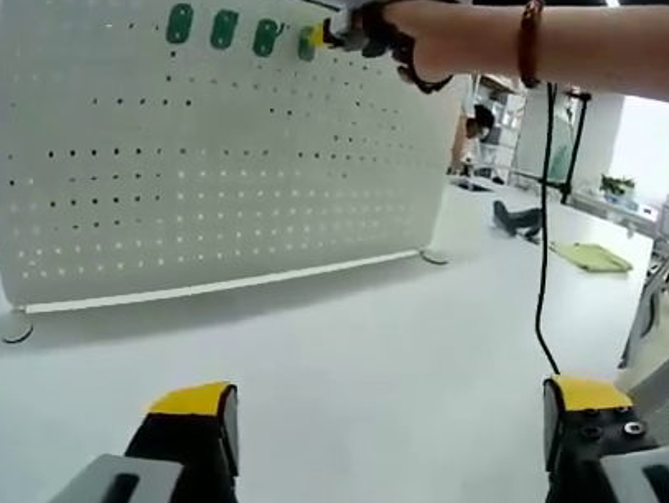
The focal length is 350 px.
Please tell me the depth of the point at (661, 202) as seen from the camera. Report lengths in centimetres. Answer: 336.1 cm.
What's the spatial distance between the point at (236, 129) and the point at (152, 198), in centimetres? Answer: 12.4 cm.
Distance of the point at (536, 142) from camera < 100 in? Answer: No.
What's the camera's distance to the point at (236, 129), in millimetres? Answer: 373 mm.
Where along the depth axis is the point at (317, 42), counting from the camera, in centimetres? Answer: 33.0 cm.
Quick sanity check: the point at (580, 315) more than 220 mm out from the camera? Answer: Yes.
